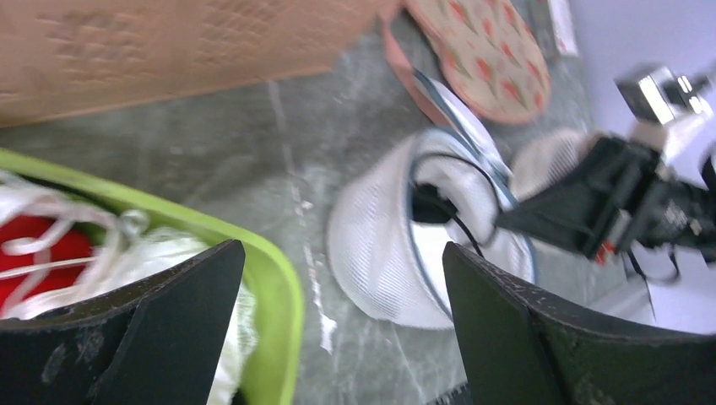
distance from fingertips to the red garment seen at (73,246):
206 mm
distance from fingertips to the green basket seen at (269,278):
166 mm
